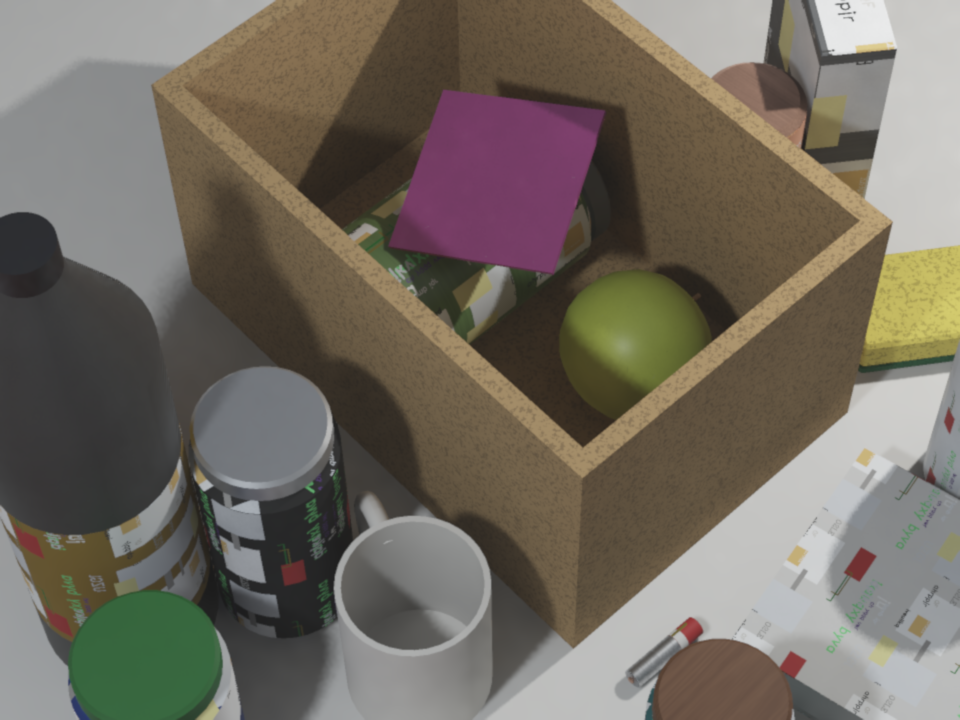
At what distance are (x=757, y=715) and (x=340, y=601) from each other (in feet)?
0.641

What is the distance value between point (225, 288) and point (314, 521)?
20.9cm

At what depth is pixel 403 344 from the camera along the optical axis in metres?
1.059

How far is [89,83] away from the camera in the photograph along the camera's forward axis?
4.367 feet

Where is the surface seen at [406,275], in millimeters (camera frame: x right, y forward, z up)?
(-37, 1148, 42)

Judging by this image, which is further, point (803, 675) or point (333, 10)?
point (333, 10)

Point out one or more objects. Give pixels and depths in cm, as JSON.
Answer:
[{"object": "bottle", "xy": [89, 440], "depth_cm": 93.5}, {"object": "tile", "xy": [498, 181], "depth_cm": 114.5}]

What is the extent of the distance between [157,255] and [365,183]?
12.3cm

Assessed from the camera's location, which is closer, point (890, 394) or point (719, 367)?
point (719, 367)

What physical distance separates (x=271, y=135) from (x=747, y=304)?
0.863 ft

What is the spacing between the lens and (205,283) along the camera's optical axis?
1.235m

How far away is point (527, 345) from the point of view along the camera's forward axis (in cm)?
122.6

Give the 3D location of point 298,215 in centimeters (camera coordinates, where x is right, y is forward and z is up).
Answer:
(-8.4, 106.7, 6.7)

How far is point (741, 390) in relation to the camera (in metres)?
1.063

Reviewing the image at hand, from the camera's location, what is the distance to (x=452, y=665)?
3.434ft

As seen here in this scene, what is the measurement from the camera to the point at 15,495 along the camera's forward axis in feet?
3.200

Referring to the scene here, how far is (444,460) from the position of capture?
1.112 meters
